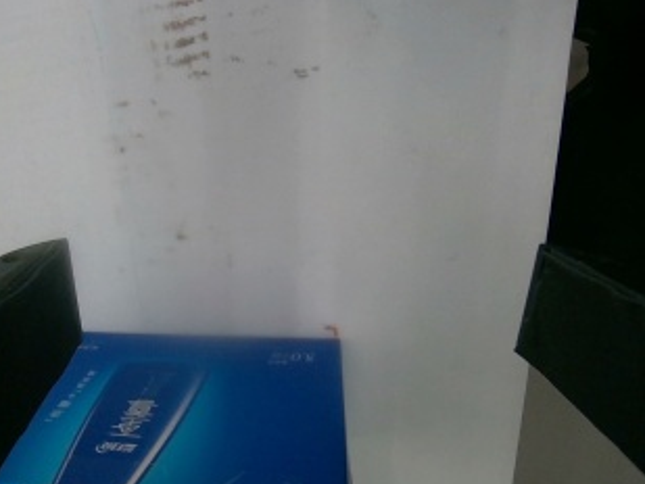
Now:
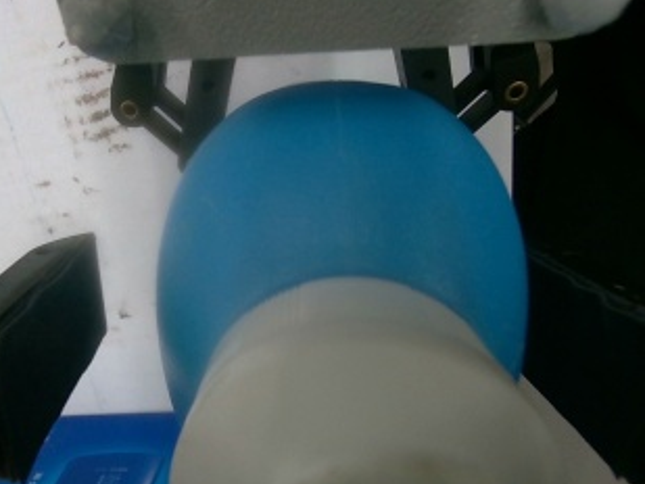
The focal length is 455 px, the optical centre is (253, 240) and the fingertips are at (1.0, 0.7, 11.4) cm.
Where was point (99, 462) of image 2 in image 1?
[148, 366]
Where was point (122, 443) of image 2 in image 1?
[169, 353]
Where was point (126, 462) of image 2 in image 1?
[174, 368]
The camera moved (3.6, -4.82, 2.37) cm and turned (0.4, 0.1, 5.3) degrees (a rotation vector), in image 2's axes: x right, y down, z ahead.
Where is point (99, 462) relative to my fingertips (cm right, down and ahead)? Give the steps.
Same point in image 1: (148, 366)
Lens distortion: small
Corrected for the turn = (148, 366) rotated by (-0.4, -0.1, -5.3) degrees = (159, 379)
Disparity in y = 379 - 462 = -83 px
Pixels from centre = 379 - 240 = 139 px
Depth = (focal length * move down - pixels from centre * move ahead) / disparity = (455 * (-4.82) - 139 * 2.37) / (-83) = (-2193.1 - 329.43) / (-83) = -2522.53 / (-83) = 30.4 cm
Right of the camera ≈ -10.4 cm
Down from the camera ≈ 15.0 cm
Offset = (right, down, depth) - fingertips = (-10.4, 15.0, 30.4) - (1.0, 0.7, 11.4) = (-11.4, 14.3, 19.0) cm
Would closing now pinch that exact spot? no
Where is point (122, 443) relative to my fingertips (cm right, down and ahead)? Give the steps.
Same point in image 1: (169, 353)
Lens distortion: small
Corrected for the turn = (169, 353) rotated by (-0.4, -0.1, -5.3) degrees = (179, 364)
Disparity in y = 364 - 443 = -79 px
Pixels from centre = 364 - 240 = 124 px
Depth = (focal length * move down - pixels from centre * move ahead) / disparity = (455 * (-4.82) - 124 * 2.37) / (-79) = (-2193.1 - 293.88) / (-79) = -2486.98 / (-79) = 31.5 cm
Right of the camera = (x - centre x) * depth / focal length = (122 - 253) * 31.5 / 455 = -9.1 cm
Down from the camera = (y - centre y) * depth / focal length = (443 - 240) * 31.5 / 455 = 14.1 cm
Offset = (right, down, depth) - fingertips = (-9.1, 14.1, 31.5) - (1.0, 0.7, 11.4) = (-10.1, 13.4, 20.1) cm
Would closing now pinch that exact spot? no
